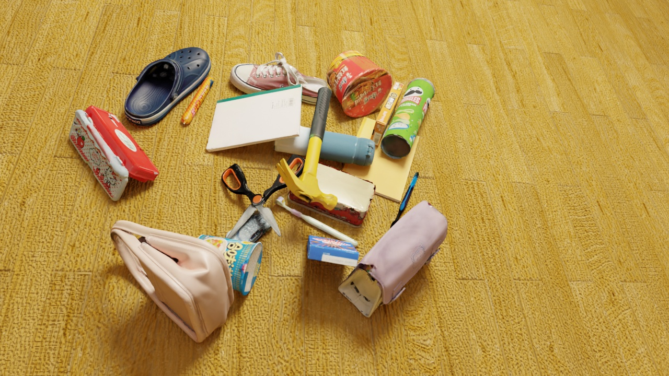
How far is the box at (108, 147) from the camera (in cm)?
95.8
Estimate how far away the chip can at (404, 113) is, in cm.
113.9
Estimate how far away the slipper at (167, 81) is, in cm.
107.4
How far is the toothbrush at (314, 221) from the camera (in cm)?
97.4
